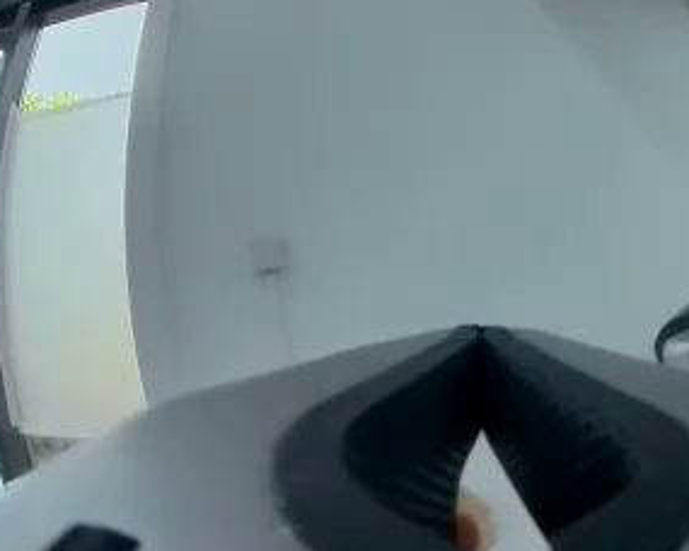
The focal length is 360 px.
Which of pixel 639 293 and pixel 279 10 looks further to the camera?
pixel 279 10

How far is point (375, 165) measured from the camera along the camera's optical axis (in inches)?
37.15

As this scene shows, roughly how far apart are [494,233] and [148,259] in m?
0.882

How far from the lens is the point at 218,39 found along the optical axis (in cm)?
99.6

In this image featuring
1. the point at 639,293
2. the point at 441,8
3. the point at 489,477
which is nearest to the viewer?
the point at 489,477

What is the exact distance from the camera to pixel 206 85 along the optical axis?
3.249ft

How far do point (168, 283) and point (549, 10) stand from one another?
1490mm

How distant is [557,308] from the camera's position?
2.889 ft

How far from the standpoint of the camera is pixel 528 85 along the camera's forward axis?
915 millimetres

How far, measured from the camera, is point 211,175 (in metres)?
0.977

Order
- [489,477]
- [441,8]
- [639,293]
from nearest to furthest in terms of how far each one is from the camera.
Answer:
[489,477], [639,293], [441,8]

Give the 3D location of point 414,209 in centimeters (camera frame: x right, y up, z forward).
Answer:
(17.4, 16.7, 93.1)

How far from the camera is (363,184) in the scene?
94.4 centimetres

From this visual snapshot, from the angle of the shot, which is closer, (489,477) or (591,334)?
(489,477)

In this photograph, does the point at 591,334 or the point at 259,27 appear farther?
the point at 259,27

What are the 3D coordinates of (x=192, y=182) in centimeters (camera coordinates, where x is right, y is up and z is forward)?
(-40.7, 22.1, 97.8)

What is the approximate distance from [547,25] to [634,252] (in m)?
0.858

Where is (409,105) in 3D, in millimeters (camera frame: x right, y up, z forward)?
(163, 471, 943)

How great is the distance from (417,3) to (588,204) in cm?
86.9

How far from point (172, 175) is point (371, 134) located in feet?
1.778

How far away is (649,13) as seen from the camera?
880 millimetres

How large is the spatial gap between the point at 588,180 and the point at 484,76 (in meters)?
0.464

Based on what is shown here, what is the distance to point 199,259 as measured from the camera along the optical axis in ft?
3.177
